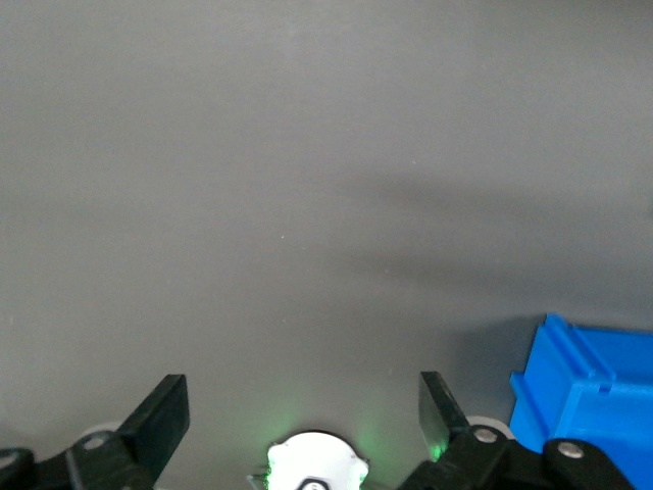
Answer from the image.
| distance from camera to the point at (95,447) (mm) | 103 |
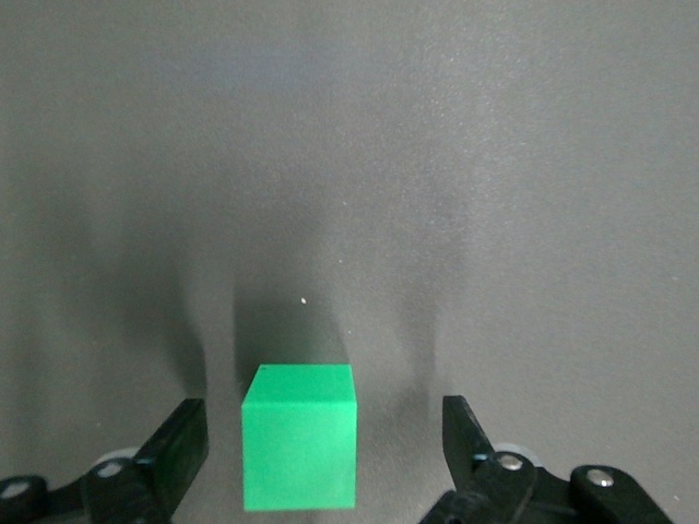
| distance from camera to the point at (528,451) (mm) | 171 |
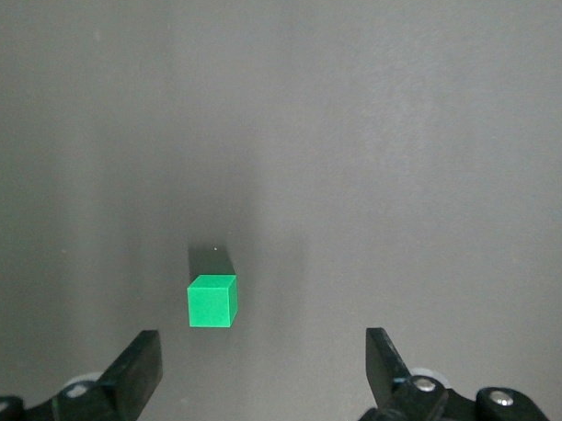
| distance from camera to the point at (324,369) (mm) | 337 |
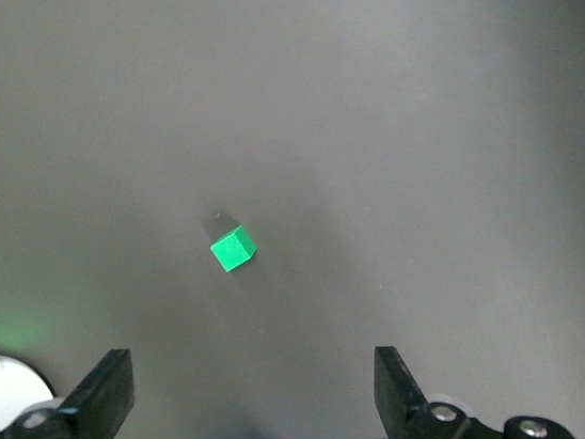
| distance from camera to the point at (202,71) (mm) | 469 |
